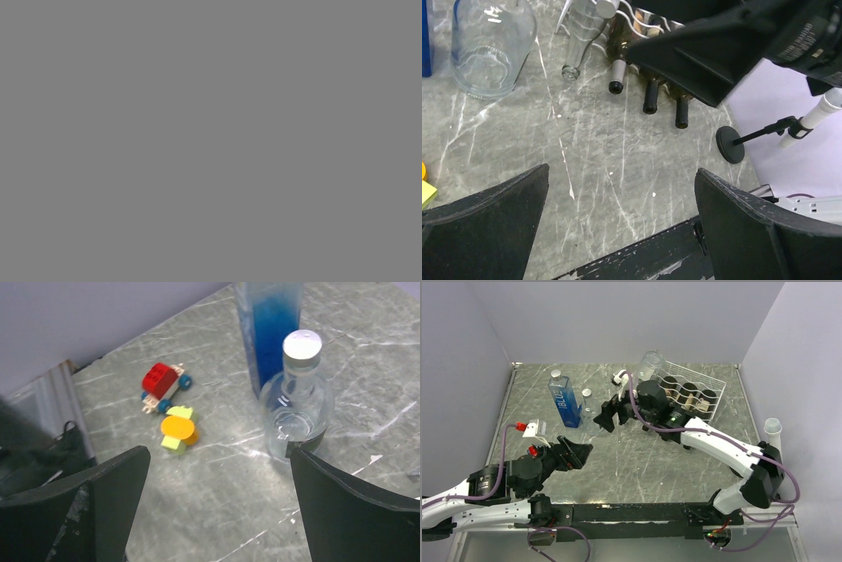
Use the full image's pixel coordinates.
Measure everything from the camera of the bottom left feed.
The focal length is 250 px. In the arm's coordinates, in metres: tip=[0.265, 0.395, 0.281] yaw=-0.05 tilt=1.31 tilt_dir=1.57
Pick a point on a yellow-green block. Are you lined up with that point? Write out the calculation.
Yellow-green block: at (174, 445)
Spot straight below the gripper: (258, 505)
Error right in the picture ≈ -0.135 m
Error up in the picture ≈ 0.098 m
Picture right, in the arm's axes = (cos(yaw), sin(yaw)) = (cos(-0.05), sin(-0.05)) = (0.999, -0.050)
Picture up, in the arm's axes = (-sin(yaw), cos(yaw)) = (0.050, 0.999)
Move = error right × picture right + error up × picture up = -0.135 × (0.999, -0.050) + 0.098 × (0.050, 0.999) = (-0.130, 0.105) m
Target = tip + move = (0.265, 0.395) + (-0.130, 0.105) = (0.135, 0.500) m
Distance to move = √((-0.130)² + 0.105²) = 0.167 m
Lined up (within 0.02 m)? 0.167 ≥ 0.02, so no
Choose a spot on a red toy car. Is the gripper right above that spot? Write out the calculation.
Red toy car: at (162, 381)
Spot straight below the gripper: (258, 505)
Error right in the picture ≈ -0.159 m
Error up in the picture ≈ 0.213 m
Picture right, in the arm's axes = (cos(yaw), sin(yaw)) = (cos(-0.05), sin(-0.05)) = (0.999, -0.050)
Picture up, in the arm's axes = (-sin(yaw), cos(yaw)) = (0.050, 0.999)
Move = error right × picture right + error up × picture up = -0.159 × (0.999, -0.050) + 0.213 × (0.050, 0.999) = (-0.148, 0.221) m
Target = tip + move = (0.265, 0.395) + (-0.148, 0.221) = (0.117, 0.616) m
Distance to move = √((-0.148)² + 0.221²) = 0.266 m
Lined up (within 0.02 m)? 0.266 ≥ 0.02, so no
